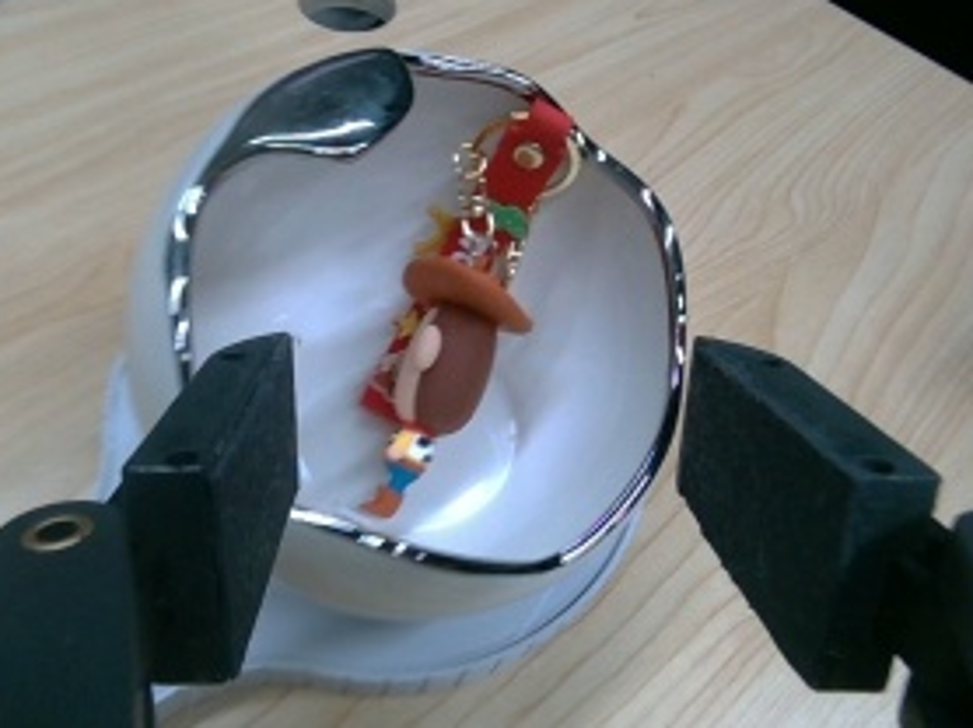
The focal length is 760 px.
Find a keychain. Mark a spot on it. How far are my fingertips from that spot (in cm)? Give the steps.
Where the fingertips would meet: pixel (481, 401), depth ≈ 11.4 cm
Keychain: pixel (425, 390), depth ≈ 20.0 cm
Forward = object depth - fingertip depth = 20.0 - 11.4 = 8.6 cm
Right of the fingertips ≈ -0.7 cm
Down from the fingertips ≈ 0.3 cm
Total distance = sqrt(forward^2 + right^2 + down^2) = sqrt(8.6^2 + (-0.7)^2 + 0.3^2) = 8.6 cm
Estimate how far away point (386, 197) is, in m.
0.211
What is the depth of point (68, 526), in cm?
6.8
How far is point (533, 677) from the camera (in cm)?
20.9
